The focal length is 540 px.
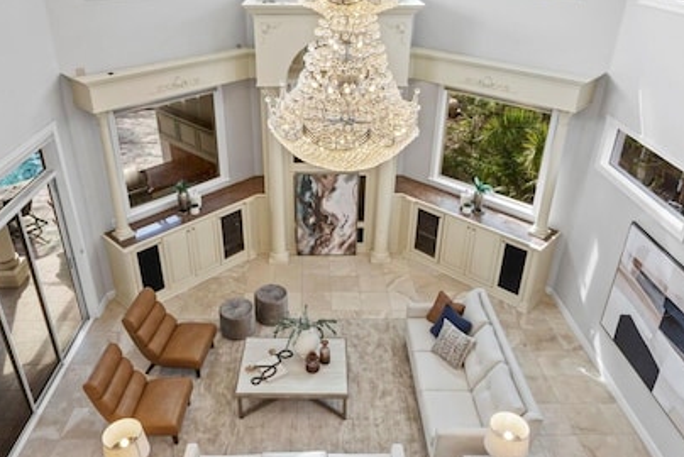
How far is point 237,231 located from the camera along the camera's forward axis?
9129mm

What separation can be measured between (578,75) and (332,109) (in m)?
4.29

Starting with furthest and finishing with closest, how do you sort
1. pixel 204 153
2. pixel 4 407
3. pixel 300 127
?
pixel 204 153 > pixel 4 407 > pixel 300 127

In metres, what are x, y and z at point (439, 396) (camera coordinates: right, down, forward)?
(1.11, 1.93, 6.38)

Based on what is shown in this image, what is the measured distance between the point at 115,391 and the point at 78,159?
3294 mm

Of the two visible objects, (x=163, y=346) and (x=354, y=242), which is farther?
(x=354, y=242)

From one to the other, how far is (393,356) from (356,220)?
2.71 meters

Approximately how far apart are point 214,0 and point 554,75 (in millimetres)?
4824

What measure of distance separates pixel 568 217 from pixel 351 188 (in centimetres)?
337

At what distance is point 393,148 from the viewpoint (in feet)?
15.7

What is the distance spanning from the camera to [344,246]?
9619 millimetres

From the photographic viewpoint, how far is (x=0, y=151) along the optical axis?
5478mm

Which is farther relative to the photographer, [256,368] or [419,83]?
[419,83]

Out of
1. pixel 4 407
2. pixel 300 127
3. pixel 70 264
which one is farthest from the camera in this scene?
pixel 70 264

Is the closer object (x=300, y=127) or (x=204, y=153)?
(x=300, y=127)

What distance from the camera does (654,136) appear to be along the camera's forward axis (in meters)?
6.18

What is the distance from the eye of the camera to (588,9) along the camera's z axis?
269 inches

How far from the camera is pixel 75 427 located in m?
6.33

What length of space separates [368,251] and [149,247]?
3.76 metres

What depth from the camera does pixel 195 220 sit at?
8369 millimetres

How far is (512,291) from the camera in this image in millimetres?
8597

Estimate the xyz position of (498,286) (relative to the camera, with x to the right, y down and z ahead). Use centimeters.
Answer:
(246, 91, 873)

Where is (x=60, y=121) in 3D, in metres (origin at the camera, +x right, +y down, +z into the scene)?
(-3.66, -1.40, 6.80)
